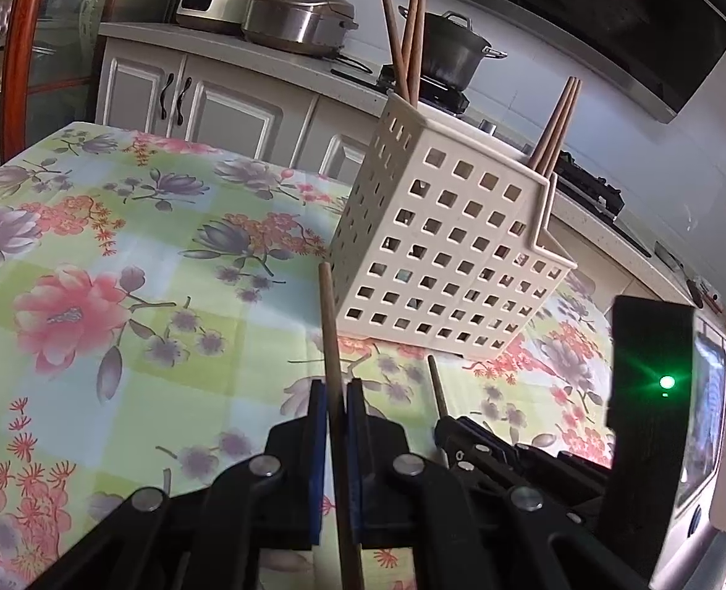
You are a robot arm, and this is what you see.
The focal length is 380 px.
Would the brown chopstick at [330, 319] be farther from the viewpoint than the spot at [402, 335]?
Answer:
no
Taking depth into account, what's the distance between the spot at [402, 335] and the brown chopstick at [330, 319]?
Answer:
around 0.113 meters
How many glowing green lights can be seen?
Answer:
One green light.
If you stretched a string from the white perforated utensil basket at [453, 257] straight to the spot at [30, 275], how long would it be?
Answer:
around 0.266 meters
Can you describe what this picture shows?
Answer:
A black gripper holds a thin wooden stick above a table with a floral cloth, where a white perforated basket holds more sticks, with kitchen cabinets, pots and a stove behind.
